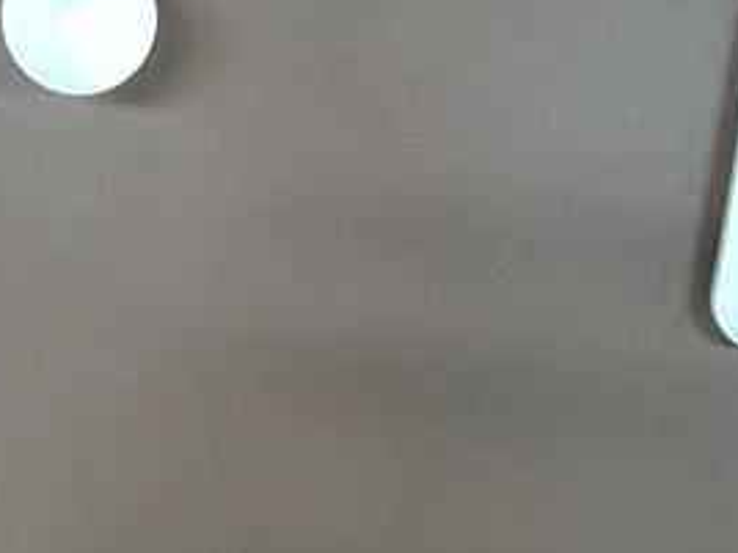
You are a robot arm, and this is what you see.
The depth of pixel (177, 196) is sixty-two centimetres.
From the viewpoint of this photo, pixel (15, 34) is fifty centimetres away.
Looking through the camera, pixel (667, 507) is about seventy-one centimetres away.
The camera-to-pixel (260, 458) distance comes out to sixty-five centimetres.
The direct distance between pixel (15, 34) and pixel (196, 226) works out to seventeen centimetres.
